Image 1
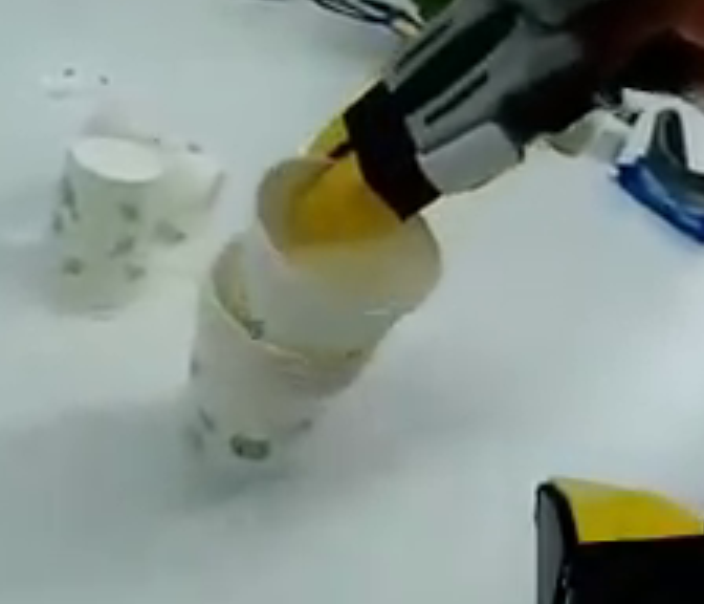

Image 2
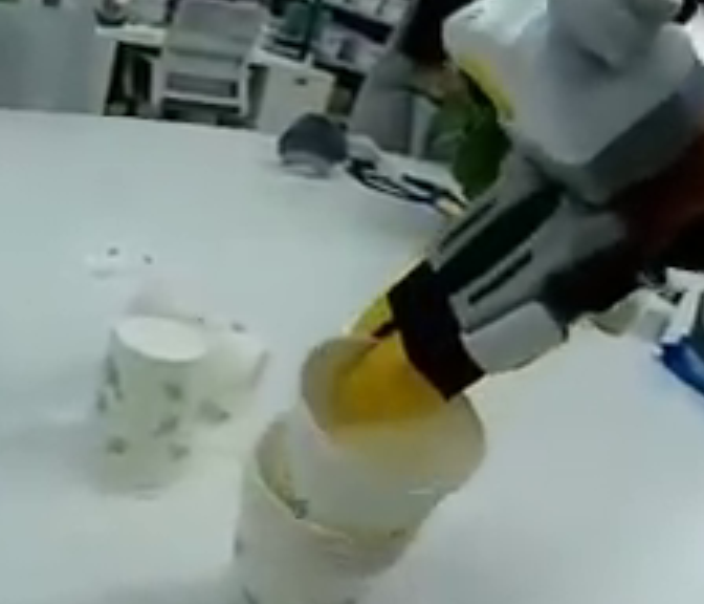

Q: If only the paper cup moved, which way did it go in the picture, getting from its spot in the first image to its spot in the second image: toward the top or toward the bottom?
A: Toward the bottom.
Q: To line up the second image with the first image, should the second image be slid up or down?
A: Up.
